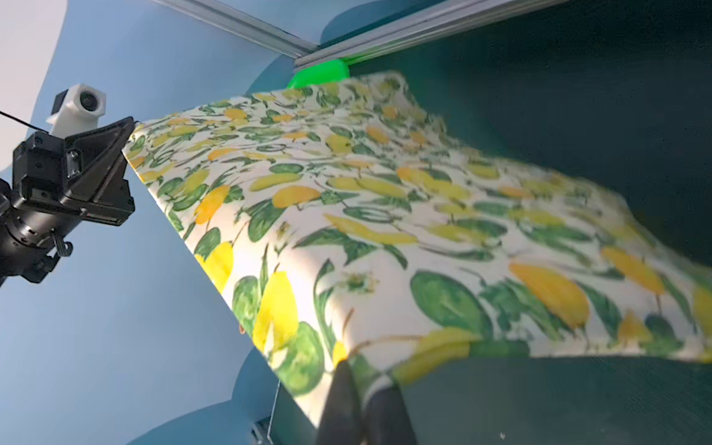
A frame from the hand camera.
1. What is the Euclidean distance between point (264,313) and point (538,410) in centimetres? No need to be exact. Say it as you would aloud.
thirty-seven centimetres
2. Distance of point (297,101) from the lens in centimetres? No need to be exact. Say it as you would aloud.
thirty-three centimetres
3. Guess how far point (538,410) is from the lens. (Unit: centimetres) No need to be exact. Say it as you would aloud.
forty-two centimetres
4. Report the depth value at point (247,13). (Unit: centimetres) No need to be exact. Say it as you would aloud.
seventy centimetres
5. What's the depth to point (264,313) in centimetres? No need to be exact. Say it as you would aloud.
thirteen centimetres
6. I'd like the distance from the camera to point (196,298). (Unit: centimetres) No need to be exact. Say it as you would aloud.
eighty-one centimetres
7. What's the as-the-crow-flies distance from point (99,355) to point (186,399) in centimetres? No need to be exact. Say it as you would aloud.
eighteen centimetres
